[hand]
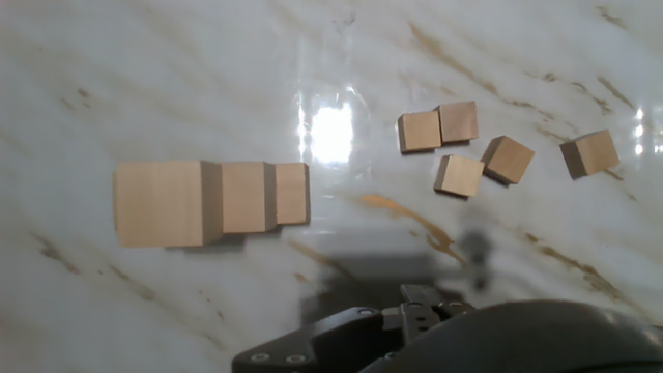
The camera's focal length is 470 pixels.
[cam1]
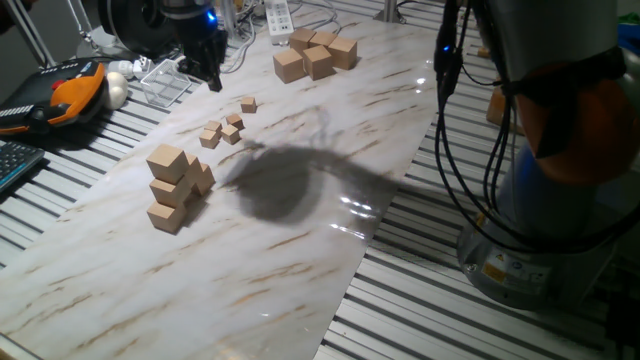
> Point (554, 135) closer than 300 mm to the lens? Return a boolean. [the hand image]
False
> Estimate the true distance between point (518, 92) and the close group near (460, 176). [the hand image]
About 98 mm.
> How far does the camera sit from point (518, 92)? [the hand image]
About 415 mm.
